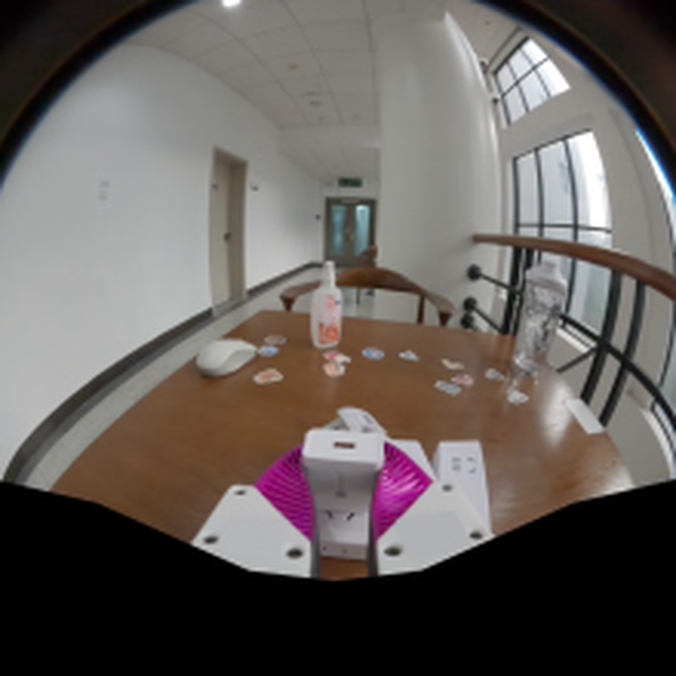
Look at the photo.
1. Could you estimate how far the white power strip near (462, 471) is from the camera, in centimeters? Leave out the unit.
17.9
2. Which is nearer to the camera, would you say: the white bottle near (327, 308) or the white charger block near (342, 471)?
white charger block
3. Am I right that pixel (149, 170) is closer to the camera than the brown wooden table near (176, 440), or not? True or false?
False.
4. How much distance separates the camera from pixel (139, 339), in centimeters? Leave out the unit.
182.2
5. Between pixel (185, 284) and pixel (164, 228), which is nearer the lens?
pixel (164, 228)
